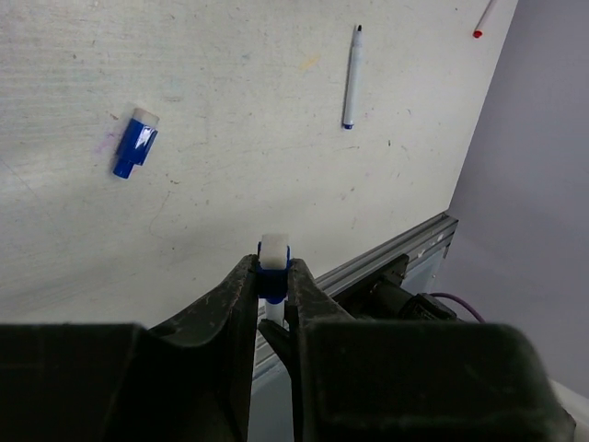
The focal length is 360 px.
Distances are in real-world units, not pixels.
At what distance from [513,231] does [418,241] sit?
0.183 m

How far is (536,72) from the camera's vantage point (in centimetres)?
55.2

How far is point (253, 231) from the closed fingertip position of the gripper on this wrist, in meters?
0.170

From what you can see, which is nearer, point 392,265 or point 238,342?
point 238,342

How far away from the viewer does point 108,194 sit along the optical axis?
0.214m

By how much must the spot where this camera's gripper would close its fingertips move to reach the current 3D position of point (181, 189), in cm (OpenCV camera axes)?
(-6.7, -4.1, 9.9)

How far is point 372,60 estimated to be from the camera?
0.336 metres

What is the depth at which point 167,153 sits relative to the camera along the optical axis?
230 millimetres

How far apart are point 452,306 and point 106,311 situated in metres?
0.725

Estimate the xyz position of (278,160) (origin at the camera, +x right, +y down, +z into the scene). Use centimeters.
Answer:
(-0.8, -5.3, 30.3)

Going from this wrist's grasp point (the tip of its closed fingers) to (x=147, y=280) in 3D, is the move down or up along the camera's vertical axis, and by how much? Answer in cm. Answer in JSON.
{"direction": "down", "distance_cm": 2.4}

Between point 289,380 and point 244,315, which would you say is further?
point 289,380

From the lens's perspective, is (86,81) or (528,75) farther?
(528,75)

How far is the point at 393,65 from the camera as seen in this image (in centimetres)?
36.2

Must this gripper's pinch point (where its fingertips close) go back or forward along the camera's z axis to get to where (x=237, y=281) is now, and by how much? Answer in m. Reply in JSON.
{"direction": "back", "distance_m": 0.037}

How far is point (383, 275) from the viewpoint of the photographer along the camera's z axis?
0.552 metres

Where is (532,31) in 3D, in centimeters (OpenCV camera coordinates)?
(37.1, -29.2, 54.1)

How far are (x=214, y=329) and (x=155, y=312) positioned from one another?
225 millimetres

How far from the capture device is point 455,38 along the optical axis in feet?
1.402

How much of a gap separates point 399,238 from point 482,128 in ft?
0.852

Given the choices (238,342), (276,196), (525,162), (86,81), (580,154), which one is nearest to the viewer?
(238,342)

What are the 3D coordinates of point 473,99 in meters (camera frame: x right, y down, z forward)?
(0.281, -0.188, 0.542)

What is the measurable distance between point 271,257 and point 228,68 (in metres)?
0.159

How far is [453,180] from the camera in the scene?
62.5cm

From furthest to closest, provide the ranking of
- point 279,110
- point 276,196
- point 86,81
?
point 276,196 → point 279,110 → point 86,81

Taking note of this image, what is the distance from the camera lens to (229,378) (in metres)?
0.077

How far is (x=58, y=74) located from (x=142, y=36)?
47mm
